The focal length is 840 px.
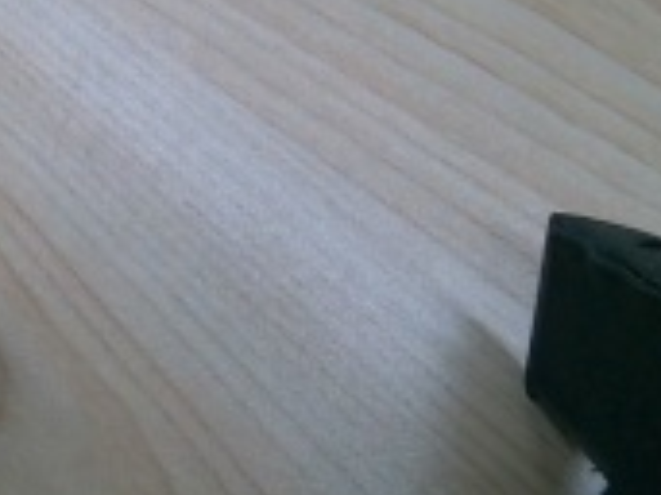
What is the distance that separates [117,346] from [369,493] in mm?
34

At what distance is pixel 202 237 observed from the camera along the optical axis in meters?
0.111

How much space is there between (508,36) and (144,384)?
78 millimetres

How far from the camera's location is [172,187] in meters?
0.114

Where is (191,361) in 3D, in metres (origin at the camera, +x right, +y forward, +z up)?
(-0.017, 0.104, -0.014)

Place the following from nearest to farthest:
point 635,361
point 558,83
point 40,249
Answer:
point 635,361, point 40,249, point 558,83

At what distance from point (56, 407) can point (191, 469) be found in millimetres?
18

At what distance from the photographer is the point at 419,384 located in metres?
0.108

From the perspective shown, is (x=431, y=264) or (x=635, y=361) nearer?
(x=635, y=361)

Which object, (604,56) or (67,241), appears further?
(604,56)

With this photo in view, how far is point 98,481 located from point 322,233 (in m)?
0.043

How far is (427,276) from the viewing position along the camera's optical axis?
4.54 inches

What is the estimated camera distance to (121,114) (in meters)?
0.117

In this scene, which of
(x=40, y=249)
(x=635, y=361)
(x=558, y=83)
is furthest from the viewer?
(x=558, y=83)

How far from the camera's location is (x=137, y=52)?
12.3 cm

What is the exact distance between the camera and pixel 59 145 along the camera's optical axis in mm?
113

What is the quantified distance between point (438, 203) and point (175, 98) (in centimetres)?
4.0

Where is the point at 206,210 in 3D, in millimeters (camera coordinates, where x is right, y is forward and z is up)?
(-17, 113, 5)

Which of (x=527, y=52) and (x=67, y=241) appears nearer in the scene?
(x=67, y=241)

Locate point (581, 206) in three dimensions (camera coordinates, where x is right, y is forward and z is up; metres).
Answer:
(0.033, 0.125, 0.006)

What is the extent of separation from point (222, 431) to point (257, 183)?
0.113 feet

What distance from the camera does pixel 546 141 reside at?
0.423ft

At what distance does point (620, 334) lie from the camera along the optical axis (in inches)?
3.21
